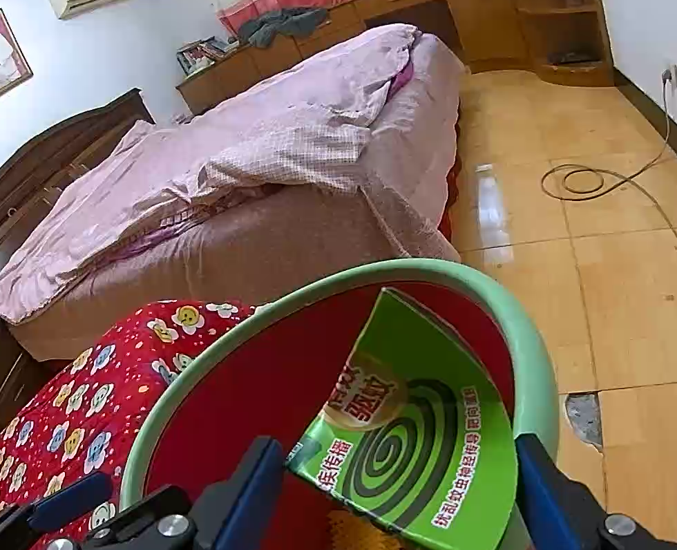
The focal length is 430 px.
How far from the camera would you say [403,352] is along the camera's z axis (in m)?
0.116

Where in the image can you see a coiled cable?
(583, 179)

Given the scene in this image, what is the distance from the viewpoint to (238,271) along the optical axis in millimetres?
895

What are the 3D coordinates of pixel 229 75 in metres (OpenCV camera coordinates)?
(-0.931, -1.661, 3.167)

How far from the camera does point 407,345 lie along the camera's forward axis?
115mm

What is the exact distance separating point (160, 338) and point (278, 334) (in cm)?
17.5

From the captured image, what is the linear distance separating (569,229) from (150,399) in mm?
1127

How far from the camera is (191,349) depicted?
43.4 centimetres

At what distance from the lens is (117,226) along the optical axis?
112.4cm

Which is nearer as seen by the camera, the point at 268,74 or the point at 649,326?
the point at 649,326

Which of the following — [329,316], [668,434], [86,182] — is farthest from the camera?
[86,182]

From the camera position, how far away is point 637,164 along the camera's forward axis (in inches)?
46.03

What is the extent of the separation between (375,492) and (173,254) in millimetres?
954

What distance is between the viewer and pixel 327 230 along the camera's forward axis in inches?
31.09

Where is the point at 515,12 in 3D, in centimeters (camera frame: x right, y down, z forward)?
(99.6, -166.9, 208.4)

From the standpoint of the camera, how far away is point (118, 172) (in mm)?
2164

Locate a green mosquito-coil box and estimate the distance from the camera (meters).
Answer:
(421,434), 0.107 meters

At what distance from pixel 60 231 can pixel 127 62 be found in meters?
1.903

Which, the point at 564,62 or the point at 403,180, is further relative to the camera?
the point at 564,62
